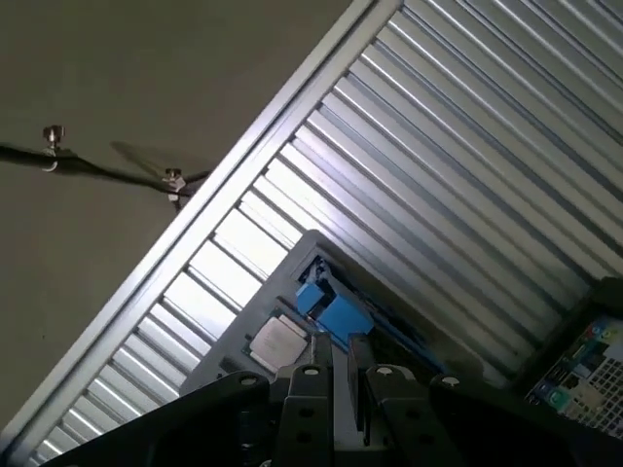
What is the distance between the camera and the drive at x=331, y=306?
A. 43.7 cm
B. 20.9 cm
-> B
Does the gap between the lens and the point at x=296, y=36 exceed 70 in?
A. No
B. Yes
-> A
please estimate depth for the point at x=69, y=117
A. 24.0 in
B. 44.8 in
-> B
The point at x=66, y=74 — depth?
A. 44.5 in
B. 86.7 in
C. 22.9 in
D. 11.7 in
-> A
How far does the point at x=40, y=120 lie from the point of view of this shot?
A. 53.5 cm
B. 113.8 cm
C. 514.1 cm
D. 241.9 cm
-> B
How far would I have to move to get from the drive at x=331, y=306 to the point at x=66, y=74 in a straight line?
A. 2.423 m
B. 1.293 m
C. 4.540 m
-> B
